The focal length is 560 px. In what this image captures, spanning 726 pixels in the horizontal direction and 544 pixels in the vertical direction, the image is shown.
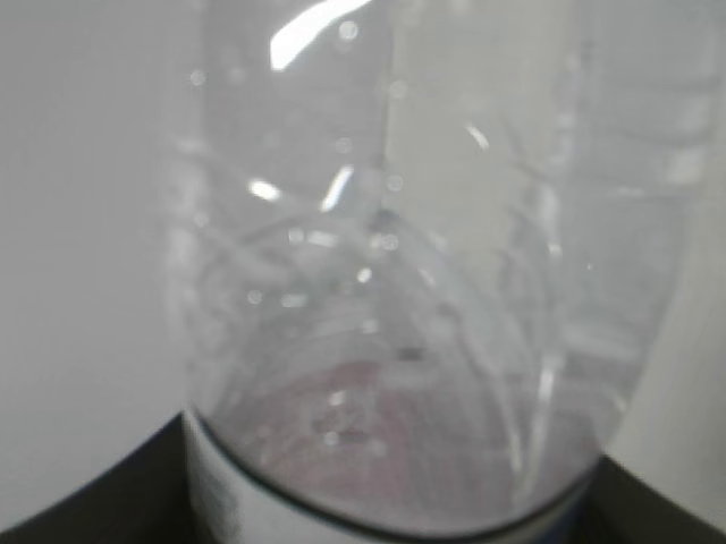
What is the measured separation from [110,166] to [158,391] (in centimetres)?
13.4

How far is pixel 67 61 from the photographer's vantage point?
0.327 meters

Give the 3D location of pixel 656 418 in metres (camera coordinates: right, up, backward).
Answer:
(0.144, -0.082, -0.277)

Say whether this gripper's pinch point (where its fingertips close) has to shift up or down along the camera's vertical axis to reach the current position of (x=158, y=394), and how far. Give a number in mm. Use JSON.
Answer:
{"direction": "down", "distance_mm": 45}

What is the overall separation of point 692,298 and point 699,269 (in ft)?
0.046

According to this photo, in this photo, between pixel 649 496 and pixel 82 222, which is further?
pixel 82 222

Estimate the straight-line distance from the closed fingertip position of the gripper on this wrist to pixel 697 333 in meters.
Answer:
0.195

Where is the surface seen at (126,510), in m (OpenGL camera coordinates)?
(-0.030, -0.032, -0.071)

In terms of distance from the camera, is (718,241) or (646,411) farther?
(646,411)

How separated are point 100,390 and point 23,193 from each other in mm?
120

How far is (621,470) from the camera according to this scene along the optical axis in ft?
0.270

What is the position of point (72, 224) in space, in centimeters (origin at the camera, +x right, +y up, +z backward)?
(-16.7, 1.6, -32.2)

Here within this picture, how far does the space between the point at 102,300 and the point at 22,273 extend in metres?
0.045

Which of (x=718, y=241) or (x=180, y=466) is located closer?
(x=180, y=466)

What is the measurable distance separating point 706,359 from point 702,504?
65mm

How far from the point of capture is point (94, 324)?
12.54 inches

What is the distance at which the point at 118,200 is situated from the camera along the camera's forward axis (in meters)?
0.328

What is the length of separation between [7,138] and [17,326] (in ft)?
0.352

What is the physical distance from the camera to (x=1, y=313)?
0.310 meters

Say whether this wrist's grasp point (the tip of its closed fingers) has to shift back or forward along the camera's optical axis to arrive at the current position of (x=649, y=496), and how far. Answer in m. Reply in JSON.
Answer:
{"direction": "back", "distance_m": 0.042}

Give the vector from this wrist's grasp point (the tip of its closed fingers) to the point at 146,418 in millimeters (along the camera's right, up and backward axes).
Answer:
(-125, -58, -197)

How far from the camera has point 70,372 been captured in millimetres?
313

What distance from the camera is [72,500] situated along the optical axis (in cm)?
7.3

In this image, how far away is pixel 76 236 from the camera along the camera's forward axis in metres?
0.322

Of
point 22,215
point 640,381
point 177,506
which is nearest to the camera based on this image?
point 177,506

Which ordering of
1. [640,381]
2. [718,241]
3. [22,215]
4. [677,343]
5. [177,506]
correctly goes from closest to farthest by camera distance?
1. [177,506]
2. [718,241]
3. [677,343]
4. [640,381]
5. [22,215]

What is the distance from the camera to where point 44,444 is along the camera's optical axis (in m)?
0.306
